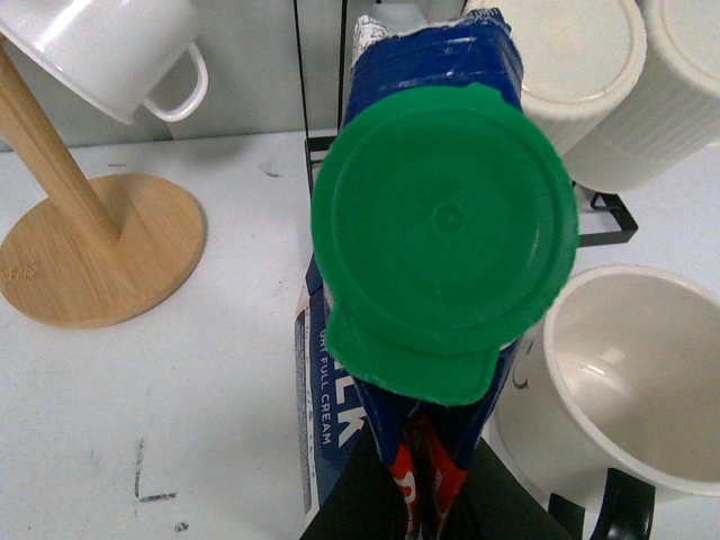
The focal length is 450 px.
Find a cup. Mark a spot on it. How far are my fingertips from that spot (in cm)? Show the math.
Where the fingertips would meet: pixel (399, 372), depth ~ 10.2 cm
Cup: pixel (630, 371), depth ~ 23.6 cm
Forward = object depth - fingertip depth = 23.6 - 10.2 = 13.4 cm
Right of the fingertips ~ 13.4 cm
Down from the fingertips ~ 2.9 cm
Straight-line distance = sqrt(forward**2 + right**2 + down**2) = sqrt(13.4**2 + 13.4**2 + 2.9**2) = 19.2 cm
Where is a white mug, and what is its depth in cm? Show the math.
Pixel: (101, 51)
Opposite edges: (35, 62), (204, 62)
Apparent size = 204 - 35 = 169 px
Actual size ~ 7.8 cm
Distance = focal length * actual size / apparent size = 450 * 7.8 / 169 = 20.8 cm
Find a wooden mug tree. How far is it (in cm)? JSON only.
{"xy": [101, 248], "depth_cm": 27.8}
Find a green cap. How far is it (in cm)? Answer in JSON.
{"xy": [444, 231], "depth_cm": 5.8}
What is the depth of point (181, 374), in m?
0.249
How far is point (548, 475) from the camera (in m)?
0.196
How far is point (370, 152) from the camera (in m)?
0.058
